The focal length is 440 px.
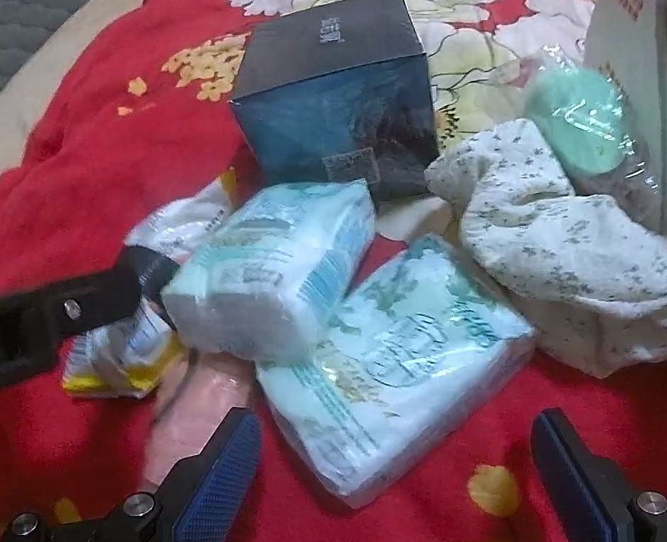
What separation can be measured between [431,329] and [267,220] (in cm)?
6.3

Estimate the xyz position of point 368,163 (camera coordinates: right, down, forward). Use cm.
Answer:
(1.3, -4.3, 17.3)

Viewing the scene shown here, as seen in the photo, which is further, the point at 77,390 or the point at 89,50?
the point at 89,50

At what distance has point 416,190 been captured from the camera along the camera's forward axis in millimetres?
186

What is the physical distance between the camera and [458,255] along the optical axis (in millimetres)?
135

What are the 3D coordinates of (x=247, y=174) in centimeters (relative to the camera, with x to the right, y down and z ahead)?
(-4.4, -4.8, 21.6)

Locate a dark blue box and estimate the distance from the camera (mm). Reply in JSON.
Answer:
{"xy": [338, 96], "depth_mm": 149}

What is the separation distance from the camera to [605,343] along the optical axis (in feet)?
0.369

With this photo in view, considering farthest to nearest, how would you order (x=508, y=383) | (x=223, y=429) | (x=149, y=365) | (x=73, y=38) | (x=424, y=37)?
(x=73, y=38)
(x=424, y=37)
(x=149, y=365)
(x=508, y=383)
(x=223, y=429)

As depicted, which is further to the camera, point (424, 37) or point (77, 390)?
point (424, 37)

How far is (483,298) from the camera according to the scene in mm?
123

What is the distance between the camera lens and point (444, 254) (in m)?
0.136

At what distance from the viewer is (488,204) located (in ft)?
0.399

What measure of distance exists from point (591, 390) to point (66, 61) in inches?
23.66

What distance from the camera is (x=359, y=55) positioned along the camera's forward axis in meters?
0.144

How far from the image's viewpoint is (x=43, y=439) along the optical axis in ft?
0.537

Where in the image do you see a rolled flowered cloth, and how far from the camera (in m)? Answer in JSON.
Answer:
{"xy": [573, 252], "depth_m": 0.106}

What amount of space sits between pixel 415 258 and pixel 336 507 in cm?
8.4
